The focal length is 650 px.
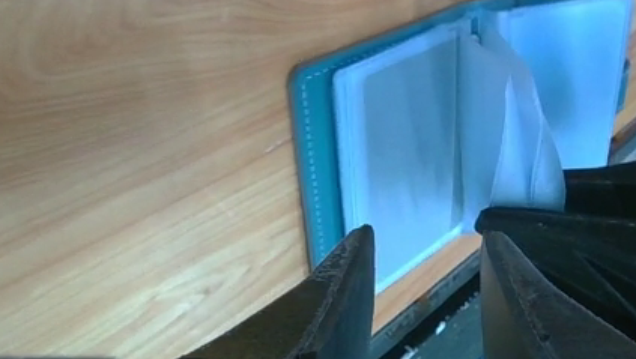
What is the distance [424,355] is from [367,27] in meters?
0.19

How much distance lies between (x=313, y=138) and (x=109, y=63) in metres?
0.07

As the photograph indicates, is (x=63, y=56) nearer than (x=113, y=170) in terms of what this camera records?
Yes

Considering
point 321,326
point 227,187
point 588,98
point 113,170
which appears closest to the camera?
point 321,326

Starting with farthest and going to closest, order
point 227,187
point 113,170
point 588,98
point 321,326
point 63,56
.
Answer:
point 588,98
point 227,187
point 113,170
point 63,56
point 321,326

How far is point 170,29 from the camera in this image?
16.2 cm

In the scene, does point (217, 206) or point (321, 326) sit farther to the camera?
point (217, 206)

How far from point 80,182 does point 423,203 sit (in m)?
0.12

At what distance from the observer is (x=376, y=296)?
0.896 ft

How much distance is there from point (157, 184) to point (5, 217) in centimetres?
3.5

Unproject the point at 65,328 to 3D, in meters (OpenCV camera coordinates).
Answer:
(-0.064, 0.038, 0.181)

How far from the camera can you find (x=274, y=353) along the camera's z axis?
0.260ft

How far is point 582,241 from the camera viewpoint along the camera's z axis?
200 mm

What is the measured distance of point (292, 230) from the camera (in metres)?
0.22

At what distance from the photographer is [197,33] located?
167 millimetres

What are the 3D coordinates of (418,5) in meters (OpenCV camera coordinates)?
(0.034, -0.058, 0.212)

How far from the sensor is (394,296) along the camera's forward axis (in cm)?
28.2

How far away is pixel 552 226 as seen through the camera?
20.8cm

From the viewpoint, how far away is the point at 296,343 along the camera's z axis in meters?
0.08

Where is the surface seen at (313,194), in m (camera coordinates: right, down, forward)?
(-0.001, 0.005, 0.217)

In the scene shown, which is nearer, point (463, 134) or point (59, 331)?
point (59, 331)

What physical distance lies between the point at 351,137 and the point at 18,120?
9.5 cm

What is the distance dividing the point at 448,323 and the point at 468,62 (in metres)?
0.16
